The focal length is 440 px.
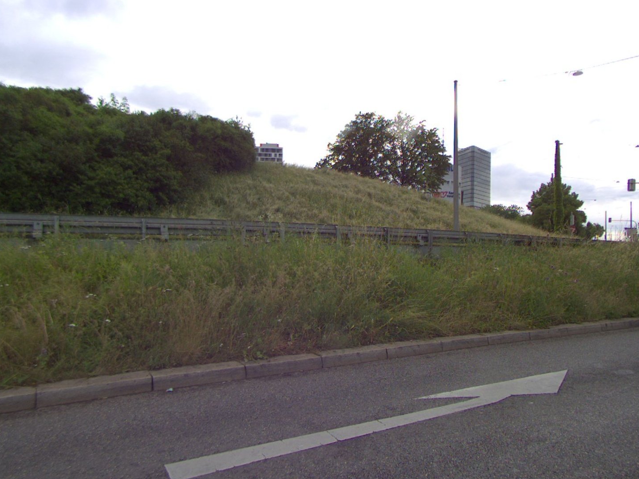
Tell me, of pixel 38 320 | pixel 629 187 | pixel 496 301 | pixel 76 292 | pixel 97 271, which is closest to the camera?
pixel 38 320

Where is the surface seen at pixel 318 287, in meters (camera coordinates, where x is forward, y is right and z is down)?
(6.77, -0.02, 0.71)

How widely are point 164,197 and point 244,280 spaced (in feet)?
64.6

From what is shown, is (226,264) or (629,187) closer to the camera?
(226,264)

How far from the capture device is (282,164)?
39602mm

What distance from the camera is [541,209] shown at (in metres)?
52.4

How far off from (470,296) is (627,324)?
3.36 m

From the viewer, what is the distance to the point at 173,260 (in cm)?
647

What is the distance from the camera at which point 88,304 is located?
16.9ft

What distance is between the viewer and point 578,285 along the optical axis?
8.97 meters

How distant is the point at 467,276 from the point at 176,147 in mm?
21241

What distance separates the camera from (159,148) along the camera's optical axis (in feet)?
77.4

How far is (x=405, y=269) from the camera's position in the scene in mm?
7752

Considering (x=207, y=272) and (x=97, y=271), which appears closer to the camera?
(x=97, y=271)

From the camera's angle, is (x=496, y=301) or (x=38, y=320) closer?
(x=38, y=320)

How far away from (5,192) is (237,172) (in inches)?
633

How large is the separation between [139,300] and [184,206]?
2026cm

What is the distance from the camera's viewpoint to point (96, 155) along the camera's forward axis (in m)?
21.5

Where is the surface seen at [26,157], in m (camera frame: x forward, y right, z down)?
(18.89, -12.94, -3.50)

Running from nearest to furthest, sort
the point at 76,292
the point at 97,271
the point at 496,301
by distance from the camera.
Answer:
the point at 76,292 < the point at 97,271 < the point at 496,301

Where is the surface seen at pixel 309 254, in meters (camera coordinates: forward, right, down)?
(7.74, -0.19, 0.26)

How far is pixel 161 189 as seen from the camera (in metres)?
24.1

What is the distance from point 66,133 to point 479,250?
20.0 m
